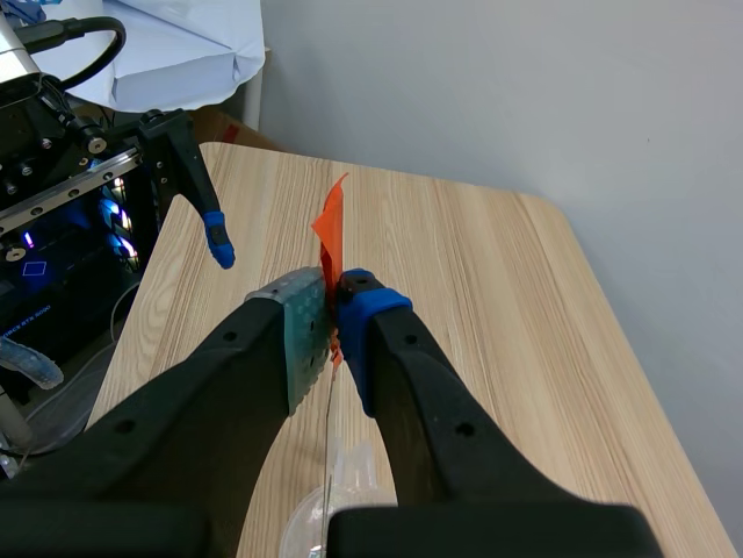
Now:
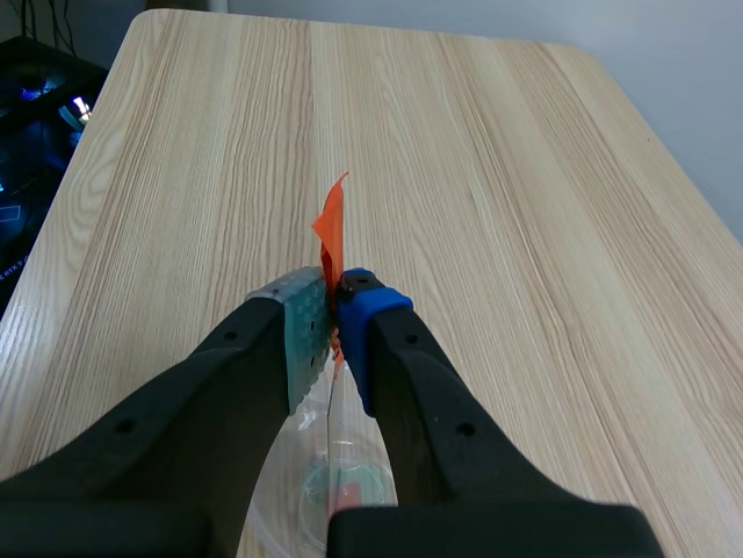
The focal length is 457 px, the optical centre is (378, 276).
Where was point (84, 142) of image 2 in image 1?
[151, 266]
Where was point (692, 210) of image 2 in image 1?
[620, 356]
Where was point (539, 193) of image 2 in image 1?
[501, 334]
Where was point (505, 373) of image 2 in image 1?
hidden
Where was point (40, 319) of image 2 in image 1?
hidden
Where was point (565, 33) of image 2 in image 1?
[537, 186]
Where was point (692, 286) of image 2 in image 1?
[611, 423]
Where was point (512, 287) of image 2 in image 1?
hidden
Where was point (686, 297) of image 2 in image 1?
[605, 432]
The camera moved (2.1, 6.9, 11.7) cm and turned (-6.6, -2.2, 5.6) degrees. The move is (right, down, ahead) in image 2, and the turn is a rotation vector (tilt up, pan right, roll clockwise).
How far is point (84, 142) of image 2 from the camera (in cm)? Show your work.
Same point in image 1: (151, 266)
Lens distortion: small
Corrected for the turn = (151, 266) rotated by (6.6, 2.2, -5.6) degrees = (169, 235)
Disparity in y = 235 - 142 = 93 px
Pixels from centre = 235 - 276 = -41 px
Depth = (focal length · move down - pixels from centre · move ahead) / disparity = (457 · 6.9 - (-41) · 11.7) / 93 = (3153.3 - (-479.7)) / 93 = 3633 / 93 = 39.1 cm
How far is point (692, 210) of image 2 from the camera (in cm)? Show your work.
Same point in image 1: (620, 356)
Lens distortion: small
Corrected for the turn = (620, 356) rotated by (6.6, 2.2, -5.6) degrees = (644, 279)
Disparity in y = 279 - 210 = 69 px
Pixels from centre = 279 - 276 = 3 px
Depth = (focal length · move down - pixels from centre · move ahead) / disparity = (457 · 6.9 - 3 · 11.7) / 69 = (3153.3 - 35.1) / 69 = 3118.2 / 69 = 45.2 cm
